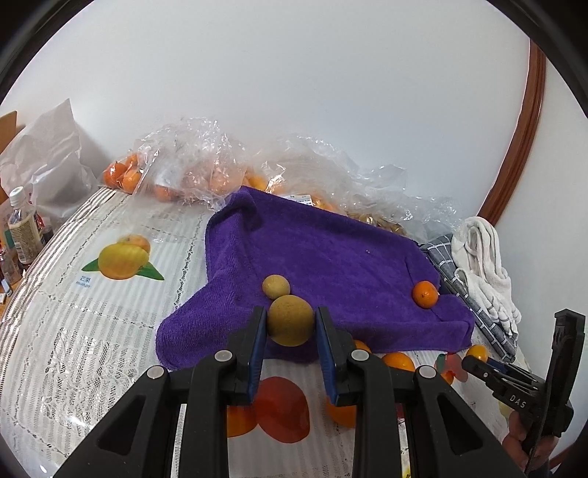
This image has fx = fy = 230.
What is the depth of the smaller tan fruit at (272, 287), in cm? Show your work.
Actual size ≈ 2.4 cm
Edges: (262, 291), (288, 281)
Apparent size = √((288 - 262)² + (291 - 281)²) = 28 px
Distance = focal length × actual size / apparent size = 230 × 2.4 / 28 = 19.7 cm
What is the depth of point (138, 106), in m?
0.28
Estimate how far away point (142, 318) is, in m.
0.14
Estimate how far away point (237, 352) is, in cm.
8.0
